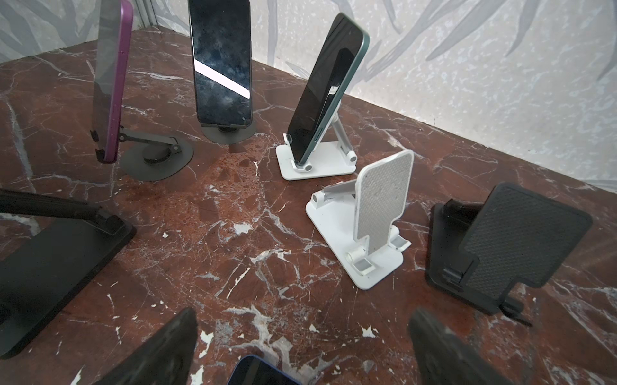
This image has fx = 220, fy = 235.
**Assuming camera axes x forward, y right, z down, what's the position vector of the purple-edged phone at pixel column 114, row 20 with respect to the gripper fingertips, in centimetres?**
[8.6, -15.7, -18.6]

